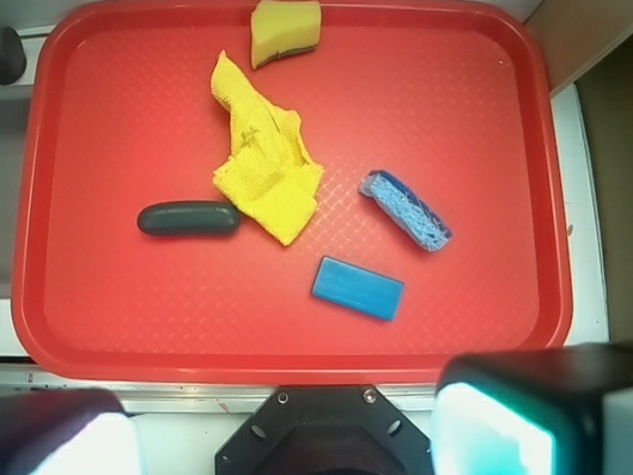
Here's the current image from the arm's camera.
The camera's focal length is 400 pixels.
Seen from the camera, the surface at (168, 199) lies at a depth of 0.289 metres.
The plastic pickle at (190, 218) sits 0.273 metres from the camera.
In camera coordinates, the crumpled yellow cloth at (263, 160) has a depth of 0.256 metres.
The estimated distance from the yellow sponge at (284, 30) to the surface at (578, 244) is 0.286 metres.
